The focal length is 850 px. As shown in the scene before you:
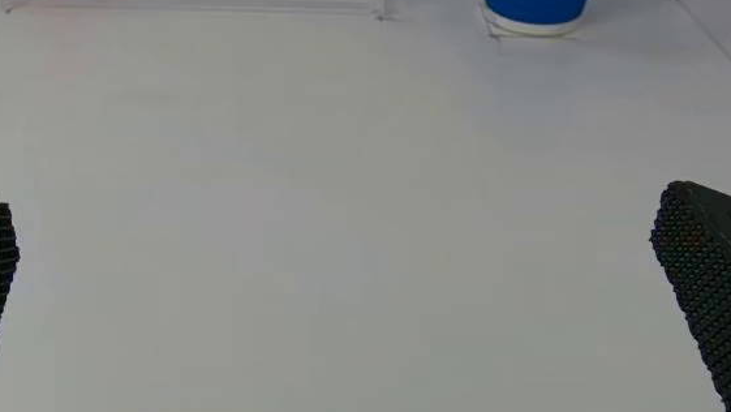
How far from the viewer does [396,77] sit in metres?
0.464

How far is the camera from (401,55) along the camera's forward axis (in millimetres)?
488

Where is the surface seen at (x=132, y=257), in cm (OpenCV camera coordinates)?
(-9.2, 2.0, 32.5)

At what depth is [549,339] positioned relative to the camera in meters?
0.309

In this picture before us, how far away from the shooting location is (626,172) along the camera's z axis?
1.325ft

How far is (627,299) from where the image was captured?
0.330 meters

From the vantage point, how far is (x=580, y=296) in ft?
1.080

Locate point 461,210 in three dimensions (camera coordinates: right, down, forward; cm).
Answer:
(4.0, 0.2, 36.8)

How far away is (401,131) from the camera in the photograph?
42.0cm

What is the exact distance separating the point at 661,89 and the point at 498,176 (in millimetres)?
136

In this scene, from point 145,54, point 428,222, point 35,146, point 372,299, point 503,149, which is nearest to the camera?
point 372,299

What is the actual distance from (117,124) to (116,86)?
38 millimetres

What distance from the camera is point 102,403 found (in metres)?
0.264

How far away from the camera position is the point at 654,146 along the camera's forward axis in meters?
0.426

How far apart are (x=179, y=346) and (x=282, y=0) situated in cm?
29.7

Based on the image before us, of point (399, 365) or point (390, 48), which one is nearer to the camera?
point (399, 365)

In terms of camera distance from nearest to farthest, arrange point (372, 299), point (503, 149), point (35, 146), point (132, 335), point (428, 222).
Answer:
1. point (132, 335)
2. point (372, 299)
3. point (428, 222)
4. point (35, 146)
5. point (503, 149)

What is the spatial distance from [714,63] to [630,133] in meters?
0.107

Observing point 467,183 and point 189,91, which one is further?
point 189,91

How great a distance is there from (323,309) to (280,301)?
1.6 centimetres

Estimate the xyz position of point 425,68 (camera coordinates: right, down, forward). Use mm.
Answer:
(31, -74, 474)

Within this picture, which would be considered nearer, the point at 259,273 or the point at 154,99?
the point at 259,273

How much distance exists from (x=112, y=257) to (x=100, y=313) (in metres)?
0.033
